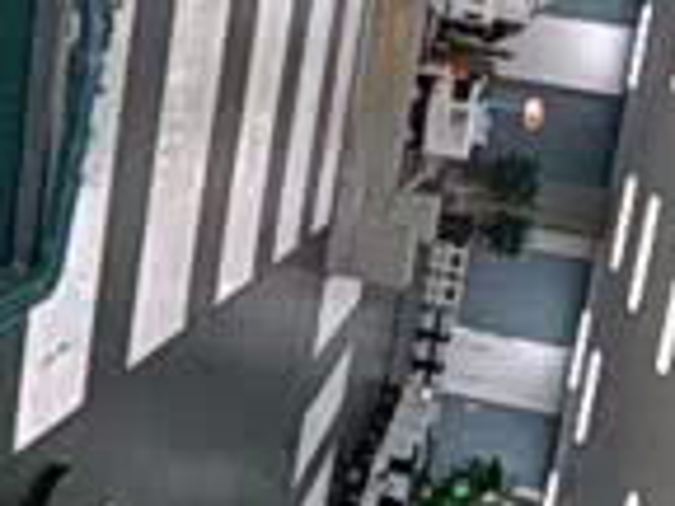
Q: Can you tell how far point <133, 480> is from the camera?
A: 11.8 ft
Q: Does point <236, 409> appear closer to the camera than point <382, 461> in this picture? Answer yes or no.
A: Yes
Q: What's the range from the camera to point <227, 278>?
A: 14.1 ft
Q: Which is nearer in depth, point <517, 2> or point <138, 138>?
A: Point <138, 138>
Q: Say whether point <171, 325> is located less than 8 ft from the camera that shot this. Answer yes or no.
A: No
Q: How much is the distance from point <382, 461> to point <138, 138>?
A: 25.3 ft
